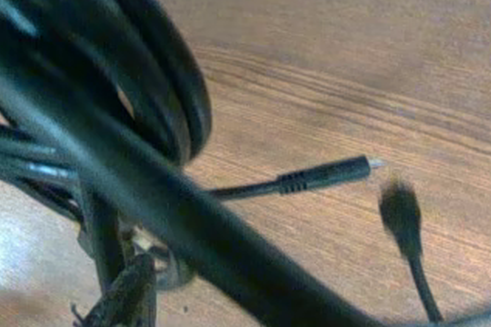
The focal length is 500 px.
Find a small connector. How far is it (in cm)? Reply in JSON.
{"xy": [397, 203], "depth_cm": 39.4}
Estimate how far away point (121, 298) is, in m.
0.07
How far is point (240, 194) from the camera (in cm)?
43.4
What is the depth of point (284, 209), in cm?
42.1
